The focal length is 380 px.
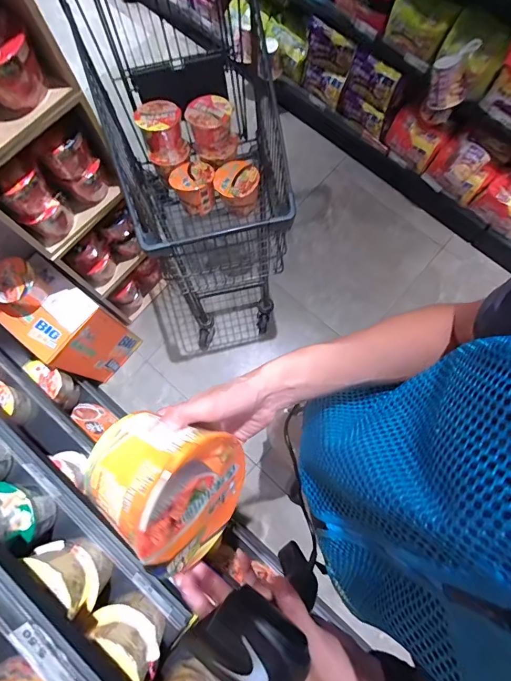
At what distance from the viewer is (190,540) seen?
35.5 cm

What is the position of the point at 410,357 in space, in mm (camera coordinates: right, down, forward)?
(167, 18, 411)

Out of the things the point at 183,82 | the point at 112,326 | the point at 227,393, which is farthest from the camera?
the point at 112,326

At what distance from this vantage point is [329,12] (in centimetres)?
129.4

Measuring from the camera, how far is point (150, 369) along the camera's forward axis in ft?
4.819

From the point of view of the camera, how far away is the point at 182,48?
78.32 inches

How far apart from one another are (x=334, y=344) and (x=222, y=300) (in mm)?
1139

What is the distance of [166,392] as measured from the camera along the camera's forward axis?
1.453m

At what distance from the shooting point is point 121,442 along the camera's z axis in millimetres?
355

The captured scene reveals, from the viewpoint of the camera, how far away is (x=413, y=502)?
268 mm

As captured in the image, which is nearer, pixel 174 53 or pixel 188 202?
pixel 188 202

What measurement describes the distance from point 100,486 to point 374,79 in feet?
5.162

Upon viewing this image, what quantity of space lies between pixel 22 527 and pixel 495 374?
28.63 inches

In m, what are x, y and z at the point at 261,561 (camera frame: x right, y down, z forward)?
(0.019, 0.688, 1.179)

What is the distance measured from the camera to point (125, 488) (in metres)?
0.325

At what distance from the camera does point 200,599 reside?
355 mm

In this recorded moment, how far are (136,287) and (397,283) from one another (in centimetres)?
102.8

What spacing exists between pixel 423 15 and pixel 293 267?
860mm

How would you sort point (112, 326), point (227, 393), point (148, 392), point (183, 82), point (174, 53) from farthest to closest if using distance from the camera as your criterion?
point (174, 53)
point (148, 392)
point (112, 326)
point (183, 82)
point (227, 393)

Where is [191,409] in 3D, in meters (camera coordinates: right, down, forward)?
(-0.061, 0.065, 0.361)

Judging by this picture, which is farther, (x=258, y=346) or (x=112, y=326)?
(x=258, y=346)

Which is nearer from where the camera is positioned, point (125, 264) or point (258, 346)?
point (125, 264)

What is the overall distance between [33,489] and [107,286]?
0.730 m
